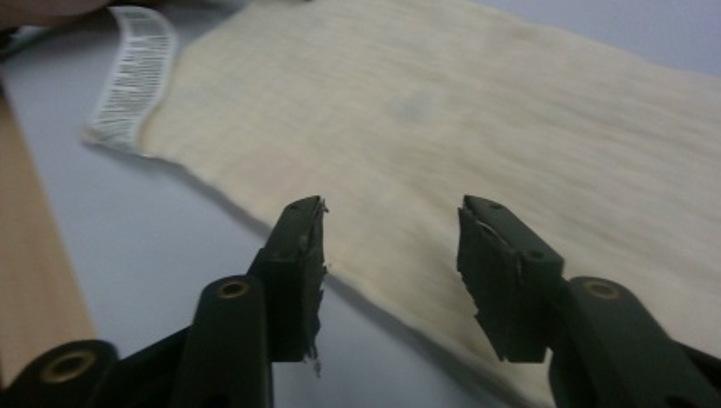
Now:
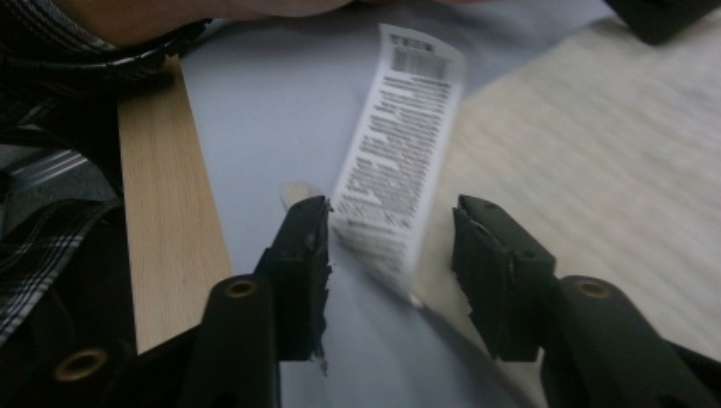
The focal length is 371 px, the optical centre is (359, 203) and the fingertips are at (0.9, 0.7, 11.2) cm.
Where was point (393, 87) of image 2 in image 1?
[135, 47]
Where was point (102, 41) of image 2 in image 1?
out of view
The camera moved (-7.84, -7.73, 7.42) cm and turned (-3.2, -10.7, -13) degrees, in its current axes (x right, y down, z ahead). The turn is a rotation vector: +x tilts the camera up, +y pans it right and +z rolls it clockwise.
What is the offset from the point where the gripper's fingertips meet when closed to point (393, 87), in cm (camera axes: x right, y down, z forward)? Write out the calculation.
In image 1: (135, 47)
Lens distortion: small
Corrected for the turn = (135, 47) rotated by (3.2, 10.7, 13) degrees = (255, -1)
Disparity in x = 255 - 393 = -138 px
Pixels from centre = 255 - 359 = -104 px
Depth = (focal length * move right - pixels from centre * move ahead) / disparity = (371 * (-7.84) - (-104) * 7.42) / (-138) = (-2908.64 - (-771.68)) / (-138) = -2136.96 / (-138) = 15.5 cm
Right of the camera = (x - centre x) * depth / focal length = (393 - 359) * 15.5 / 371 = 1.4 cm
Down from the camera = (y - centre y) * depth / focal length = (87 - 203) * 15.5 / 371 = -4.8 cm
Offset = (right, down, depth) - fingertips = (1.4, -4.8, 15.5) - (0.9, 0.7, 11.2) = (0.5, -5.5, 4.3) cm
Is that point where the fingertips would close? no
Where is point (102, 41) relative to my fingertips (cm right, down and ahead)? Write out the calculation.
In image 1: out of view, so can't triangulate
Depth: about 16.9 cm
Right of the camera: about -11.8 cm
Down from the camera: about -7.5 cm
Offset = (right, down, depth) - fingertips = (-11.8, -7.5, 16.9) - (0.9, 0.7, 11.2) = (-12.7, -8.2, 5.7) cm
Is that point where the fingertips would close? no
